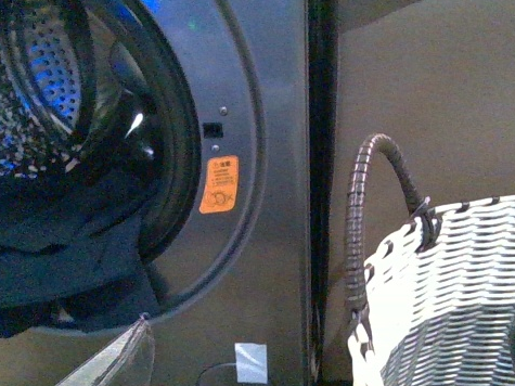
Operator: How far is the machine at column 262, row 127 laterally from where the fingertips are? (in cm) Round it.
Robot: 3 left
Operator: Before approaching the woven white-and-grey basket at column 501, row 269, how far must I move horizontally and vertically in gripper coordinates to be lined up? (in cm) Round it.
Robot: 17 right and 14 down
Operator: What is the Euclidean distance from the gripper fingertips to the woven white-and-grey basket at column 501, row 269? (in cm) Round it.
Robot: 31
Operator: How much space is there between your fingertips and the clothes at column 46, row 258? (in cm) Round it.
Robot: 44
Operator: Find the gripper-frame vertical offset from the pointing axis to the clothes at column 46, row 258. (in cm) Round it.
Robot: 18 down
